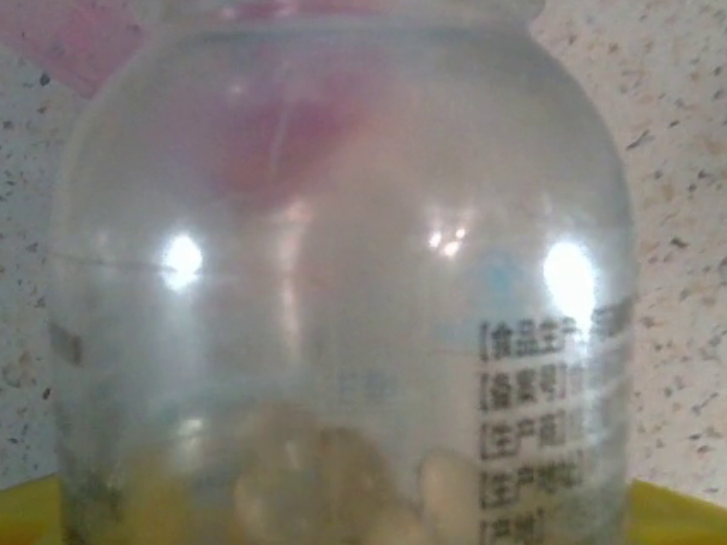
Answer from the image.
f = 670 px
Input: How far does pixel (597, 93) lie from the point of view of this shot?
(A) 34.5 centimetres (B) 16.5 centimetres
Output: B
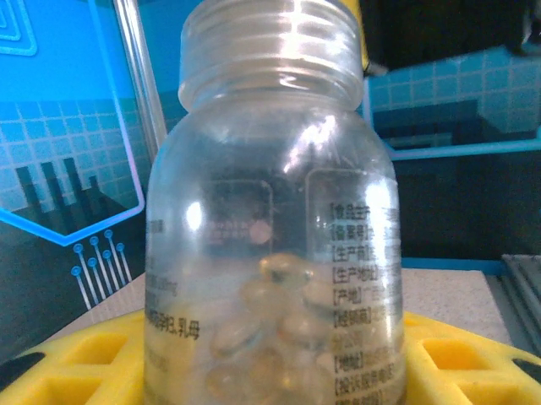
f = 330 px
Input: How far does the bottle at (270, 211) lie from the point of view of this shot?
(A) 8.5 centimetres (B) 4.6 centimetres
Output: B
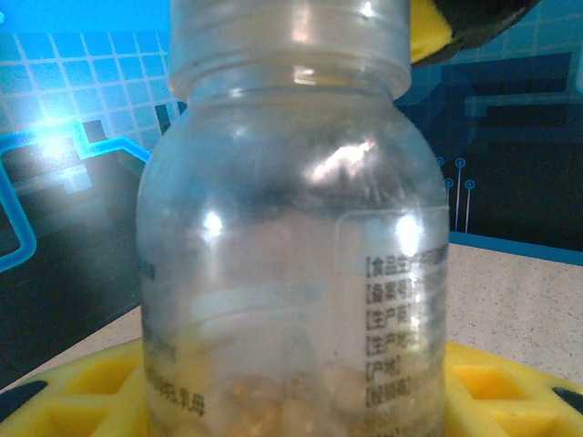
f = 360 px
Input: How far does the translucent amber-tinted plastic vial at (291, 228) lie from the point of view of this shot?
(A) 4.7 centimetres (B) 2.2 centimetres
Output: A
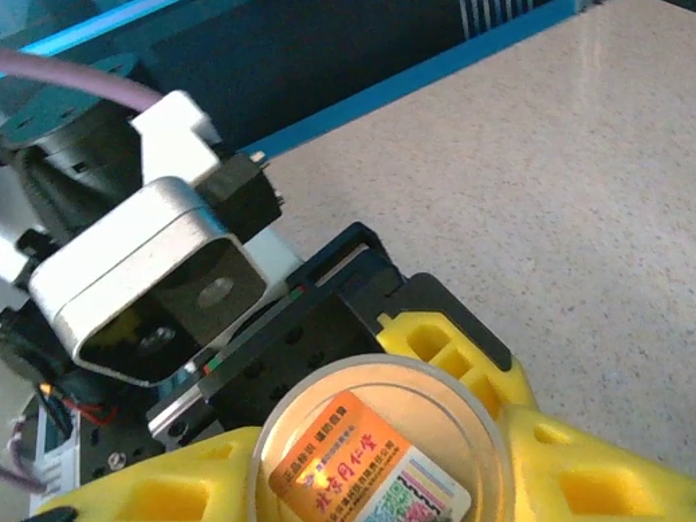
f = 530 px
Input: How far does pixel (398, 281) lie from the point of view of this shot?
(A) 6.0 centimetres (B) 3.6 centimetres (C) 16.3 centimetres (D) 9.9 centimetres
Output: C
